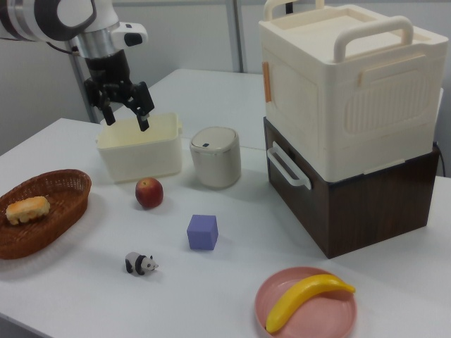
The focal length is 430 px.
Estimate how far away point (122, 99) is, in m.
0.840
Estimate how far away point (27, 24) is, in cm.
66.0
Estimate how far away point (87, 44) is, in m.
0.759
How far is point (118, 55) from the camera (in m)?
0.803
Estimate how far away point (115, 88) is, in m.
0.839
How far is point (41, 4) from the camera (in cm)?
63.9
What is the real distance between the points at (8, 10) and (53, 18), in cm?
8.1
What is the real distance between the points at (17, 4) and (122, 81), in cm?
22.2
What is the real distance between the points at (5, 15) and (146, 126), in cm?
31.4
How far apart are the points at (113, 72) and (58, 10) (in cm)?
16.7
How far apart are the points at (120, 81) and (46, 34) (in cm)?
17.5
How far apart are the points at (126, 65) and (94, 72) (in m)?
0.061
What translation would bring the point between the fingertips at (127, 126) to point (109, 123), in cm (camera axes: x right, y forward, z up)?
-4.2, 1.1, 0.7
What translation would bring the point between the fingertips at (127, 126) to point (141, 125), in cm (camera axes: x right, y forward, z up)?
3.7, -3.7, -0.2
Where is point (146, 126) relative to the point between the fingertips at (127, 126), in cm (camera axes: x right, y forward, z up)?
4.7, -3.4, -0.3
